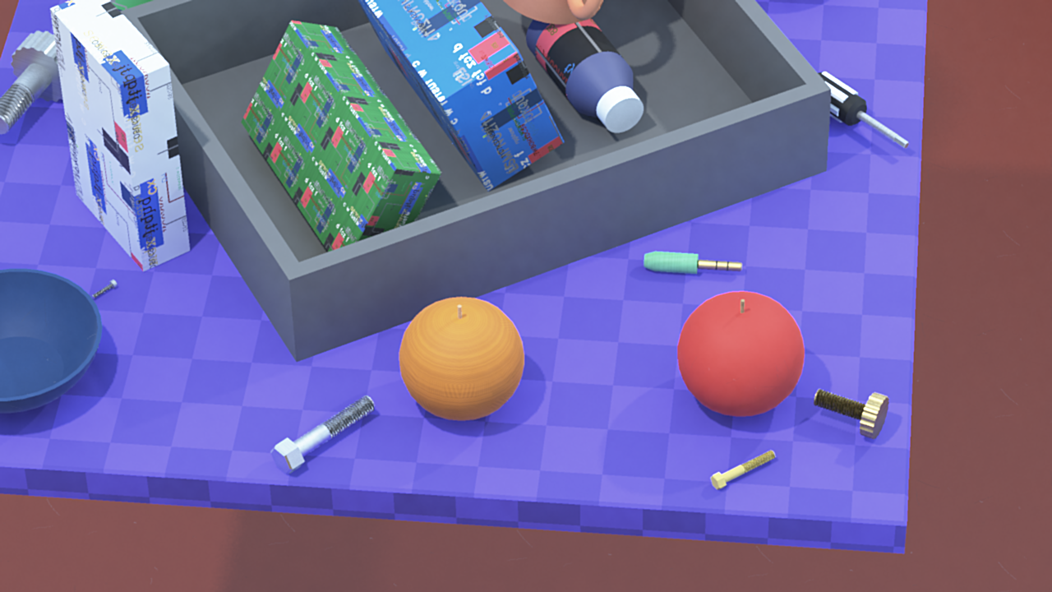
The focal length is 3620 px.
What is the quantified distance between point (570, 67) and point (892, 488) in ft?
1.358

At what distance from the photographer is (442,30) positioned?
2.439 metres

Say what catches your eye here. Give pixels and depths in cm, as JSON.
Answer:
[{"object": "plug", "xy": [685, 263], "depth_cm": 241.5}]

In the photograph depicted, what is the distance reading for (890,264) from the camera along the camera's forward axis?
2.427 meters

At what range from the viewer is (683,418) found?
7.640ft

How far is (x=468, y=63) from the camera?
2.415m

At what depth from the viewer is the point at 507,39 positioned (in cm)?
241.6

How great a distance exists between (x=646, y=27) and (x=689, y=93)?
0.255ft

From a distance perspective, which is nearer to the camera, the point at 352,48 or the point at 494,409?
the point at 494,409

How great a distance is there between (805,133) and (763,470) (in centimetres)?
27.8

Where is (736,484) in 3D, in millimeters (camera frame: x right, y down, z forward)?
(133, 119, 2287)

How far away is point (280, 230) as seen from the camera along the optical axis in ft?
8.059

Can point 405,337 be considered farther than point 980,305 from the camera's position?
No

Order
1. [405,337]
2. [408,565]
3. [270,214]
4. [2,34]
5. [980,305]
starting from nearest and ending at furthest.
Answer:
1. [405,337]
2. [270,214]
3. [408,565]
4. [980,305]
5. [2,34]

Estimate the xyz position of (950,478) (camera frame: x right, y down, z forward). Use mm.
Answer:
(416, 179, 3549)

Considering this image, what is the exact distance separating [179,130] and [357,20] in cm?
20.9

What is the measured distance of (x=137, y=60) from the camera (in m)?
2.333

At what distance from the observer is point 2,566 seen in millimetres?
3488
